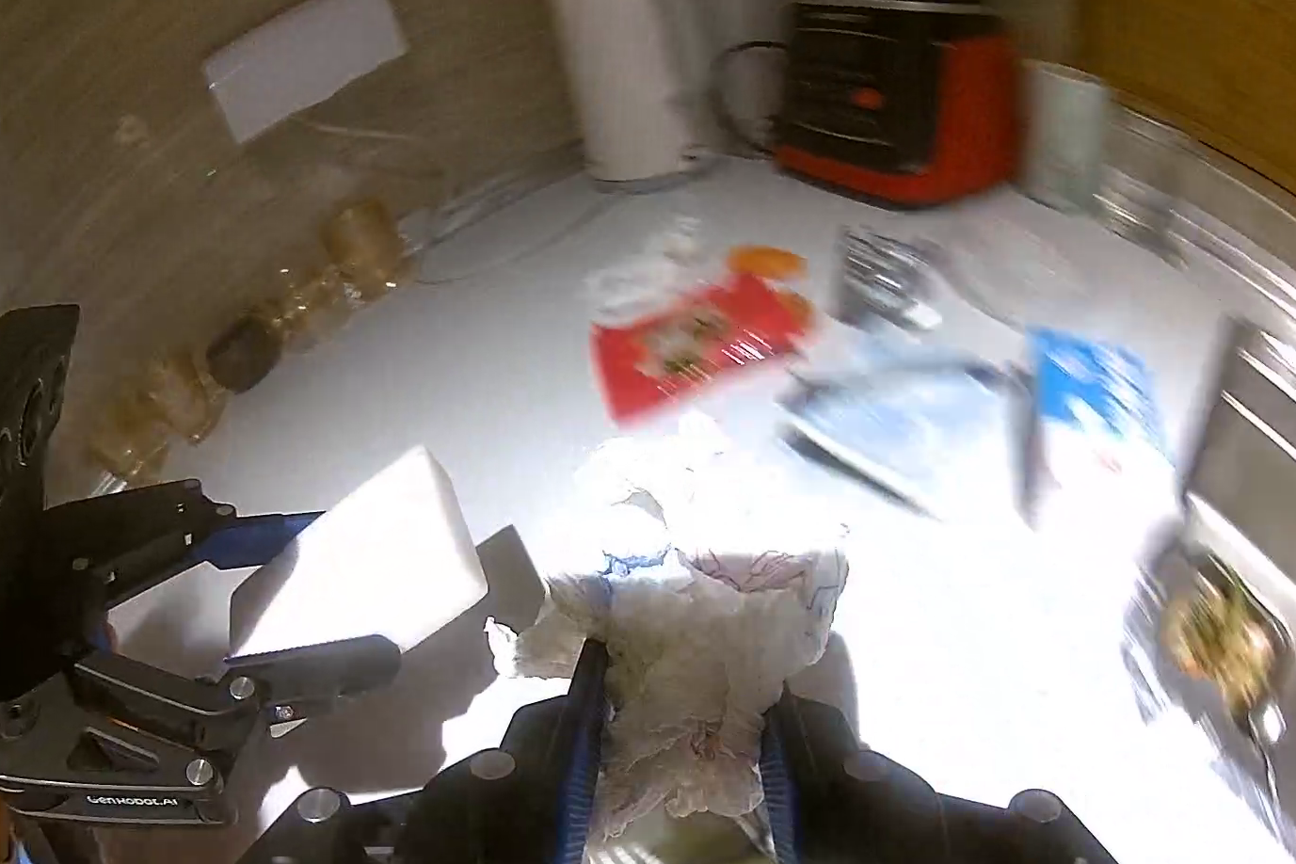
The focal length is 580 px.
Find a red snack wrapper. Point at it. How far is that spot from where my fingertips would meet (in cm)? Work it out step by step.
Where the fingertips would meet: pixel (681, 673), depth: about 12.9 cm
Red snack wrapper: pixel (733, 324), depth: about 32.8 cm
Ahead = object depth - fingertip depth = 32.8 - 12.9 = 19.9 cm
Right of the fingertips: about 3.2 cm
Down from the fingertips: about -14.7 cm
Straight-line distance = sqrt(ahead^2 + right^2 + down^2) = sqrt(19.9^2 + 3.2^2 + (-14.7)^2) = 24.9 cm
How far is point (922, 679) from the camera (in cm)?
20.8
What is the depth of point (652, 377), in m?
0.34
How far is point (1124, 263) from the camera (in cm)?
34.8
